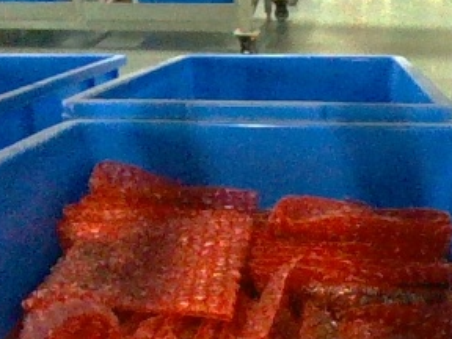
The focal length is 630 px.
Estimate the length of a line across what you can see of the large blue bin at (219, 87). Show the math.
Physical size ≈ 35.3 cm
Endpoints: (98, 86), (438, 89)
Size in pixels = sqrt((438 - 98)^2 + (89 - 86)^2) = 340 px
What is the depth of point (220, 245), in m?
0.435
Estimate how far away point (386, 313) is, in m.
0.426
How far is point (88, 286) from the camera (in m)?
0.406
